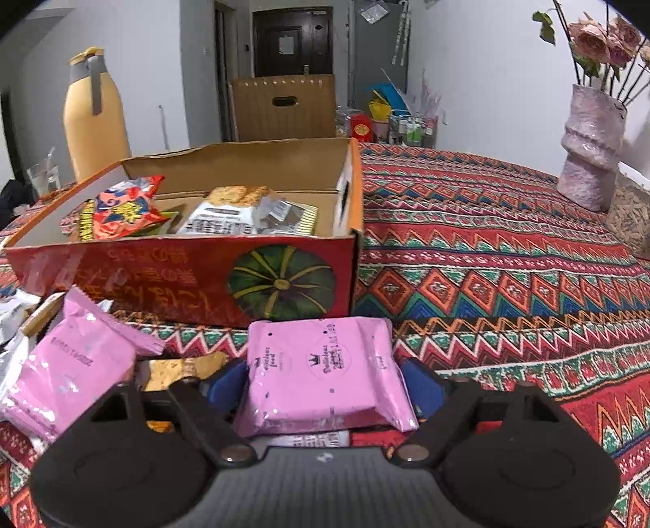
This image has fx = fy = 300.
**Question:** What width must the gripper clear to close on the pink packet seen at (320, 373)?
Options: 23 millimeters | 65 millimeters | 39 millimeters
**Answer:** 65 millimeters

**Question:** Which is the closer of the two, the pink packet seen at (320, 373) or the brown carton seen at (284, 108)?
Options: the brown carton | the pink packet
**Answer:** the pink packet

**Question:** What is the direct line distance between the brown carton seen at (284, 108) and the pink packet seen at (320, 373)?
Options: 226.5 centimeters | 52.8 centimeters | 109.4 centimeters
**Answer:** 109.4 centimeters

